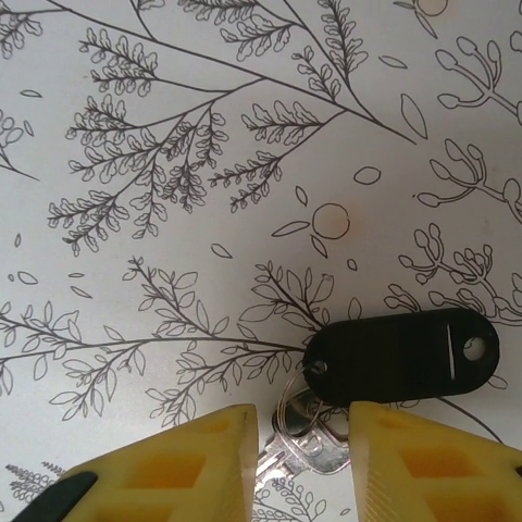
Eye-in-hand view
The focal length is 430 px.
If the arm slides the black oblong tag at x=438, y=352 to the right in the image, does that move it away from or toward the key at x=320, y=451?
=> away from
An arrow in the image starts at the key at x=320, y=451 and ends at the black oblong tag at x=438, y=352. Ignoring vertical movement, which way does it point, left or right?
=> right
